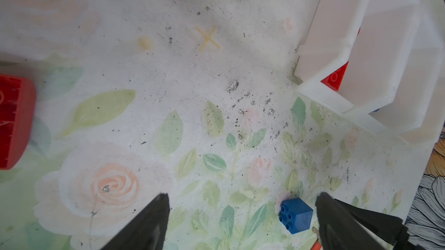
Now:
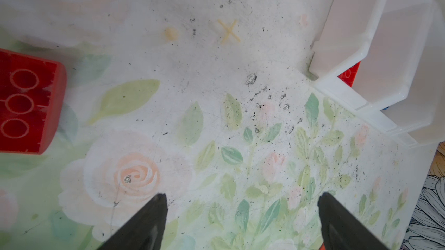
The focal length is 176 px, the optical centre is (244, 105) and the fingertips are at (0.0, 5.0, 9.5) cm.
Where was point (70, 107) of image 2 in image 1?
[42, 120]
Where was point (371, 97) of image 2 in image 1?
[358, 101]
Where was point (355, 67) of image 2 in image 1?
[340, 70]
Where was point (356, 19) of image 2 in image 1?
[338, 23]
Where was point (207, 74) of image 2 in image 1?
[186, 81]
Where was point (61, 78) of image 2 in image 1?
[28, 92]
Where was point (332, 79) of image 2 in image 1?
[316, 84]
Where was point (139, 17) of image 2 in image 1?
[111, 27]
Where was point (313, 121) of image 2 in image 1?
[300, 125]
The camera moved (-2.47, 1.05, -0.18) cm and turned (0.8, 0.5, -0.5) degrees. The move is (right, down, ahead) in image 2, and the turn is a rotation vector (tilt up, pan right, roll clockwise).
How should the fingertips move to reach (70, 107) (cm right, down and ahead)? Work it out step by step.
Same point in image 1: (42, 120)
Lens distortion: small
Without the rotation = (42, 120) rotated by (-0.8, -0.5, 0.5) degrees = (38, 121)
Parallax in x = 38 - 70 = -32 px
Pixels from centre = 38 - 244 = -206 px
Depth = (focal length * move right - pixels from centre * move ahead) / parallax = (176 * (-2.47) - (-206) * (-0.18)) / (-32) = (-434.72 - 37.08) / (-32) = -471.8 / (-32) = 14.7 cm
Right of the camera = (x - centre x) * depth / focal length = (70 - 244) * 14.7 / 176 = -14.5 cm
Down from the camera = (y - centre y) * depth / focal length = (107 - 105) * 14.7 / 176 = 0.2 cm
From the fingertips = (right, down, depth) - fingertips = (-14.5, 0.2, 14.7) - (0.0, 5.0, 9.5) = (-14.5, -4.8, 5.2) cm
If I closed now, would that point be between the fingertips? no
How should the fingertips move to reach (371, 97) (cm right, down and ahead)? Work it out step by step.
Same point in image 1: (358, 101)
Lens distortion: small
Without the rotation = (358, 101) rotated by (-0.8, -0.5, 0.5) degrees = (356, 104)
Parallax in x = 356 - 371 = -15 px
Pixels from centre = 356 - 244 = 112 px
Depth = (focal length * move right - pixels from centre * move ahead) / parallax = (176 * (-2.47) - 112 * (-0.18)) / (-15) = (-434.72 - (-20.16)) / (-15) = -414.56 / (-15) = 27.6 cm
Right of the camera: about 20.0 cm
Down from the camera: about -1.1 cm
From the fingertips = (right, down, depth) - fingertips = (20.0, -1.1, 27.6) - (0.0, 5.0, 9.5) = (20.0, -6.1, 18.1) cm
If I closed now, would that point be between the fingertips? no
